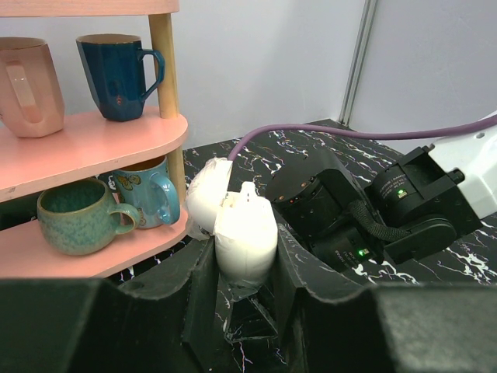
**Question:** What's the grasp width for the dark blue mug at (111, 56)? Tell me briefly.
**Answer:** Looks like 11.0 cm.

